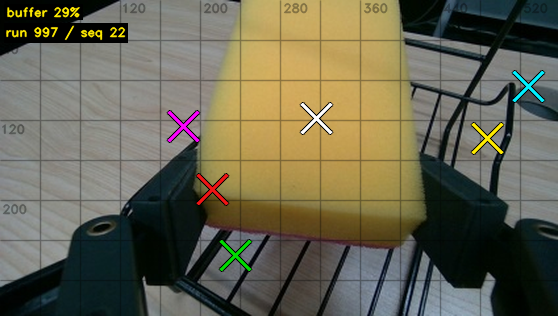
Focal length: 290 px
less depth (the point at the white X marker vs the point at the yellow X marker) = point at the white X marker
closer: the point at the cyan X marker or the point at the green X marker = point at the green X marker
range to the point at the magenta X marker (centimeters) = 24.1
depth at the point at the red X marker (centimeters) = 7.7
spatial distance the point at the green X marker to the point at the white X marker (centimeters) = 11.1
